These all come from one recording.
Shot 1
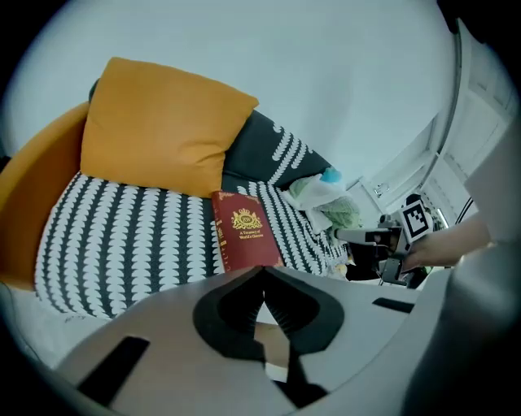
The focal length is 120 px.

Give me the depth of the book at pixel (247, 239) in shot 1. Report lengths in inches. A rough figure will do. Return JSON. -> {"answer_in": 13}
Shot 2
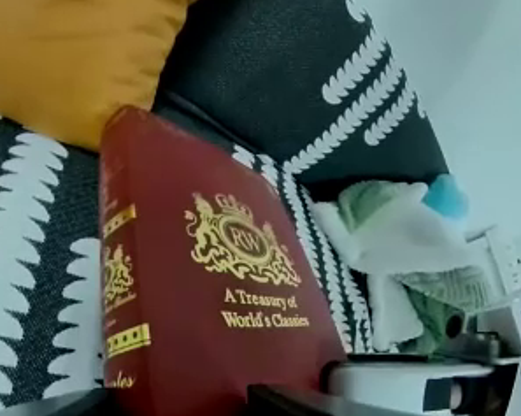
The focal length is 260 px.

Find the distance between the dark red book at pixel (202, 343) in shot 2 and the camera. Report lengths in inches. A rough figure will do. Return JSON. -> {"answer_in": 4}
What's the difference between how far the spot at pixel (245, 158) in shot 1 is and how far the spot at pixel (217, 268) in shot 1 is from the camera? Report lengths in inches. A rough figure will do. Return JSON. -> {"answer_in": 10}
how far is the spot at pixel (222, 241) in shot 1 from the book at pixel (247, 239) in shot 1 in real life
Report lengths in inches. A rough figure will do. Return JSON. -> {"answer_in": 3}
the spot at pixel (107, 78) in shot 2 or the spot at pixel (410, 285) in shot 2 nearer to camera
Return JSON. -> {"answer": "spot at pixel (107, 78) in shot 2"}
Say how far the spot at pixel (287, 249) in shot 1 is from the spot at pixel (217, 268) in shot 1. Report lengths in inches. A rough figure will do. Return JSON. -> {"answer_in": 11}
